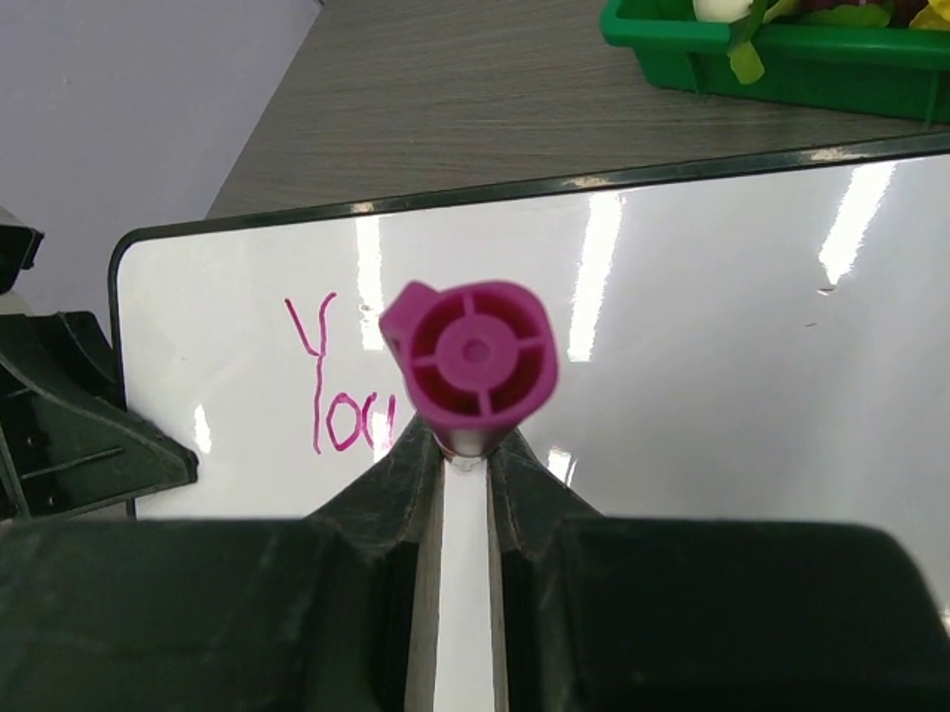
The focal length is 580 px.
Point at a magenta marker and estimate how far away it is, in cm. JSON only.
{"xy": [472, 349], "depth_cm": 6.6}
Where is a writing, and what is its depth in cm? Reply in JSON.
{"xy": [377, 429], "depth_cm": 22.3}
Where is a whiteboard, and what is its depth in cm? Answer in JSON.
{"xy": [750, 325], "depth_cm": 16.0}
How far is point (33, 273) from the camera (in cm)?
61.4
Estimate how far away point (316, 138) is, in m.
0.604
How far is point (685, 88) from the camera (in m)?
0.371
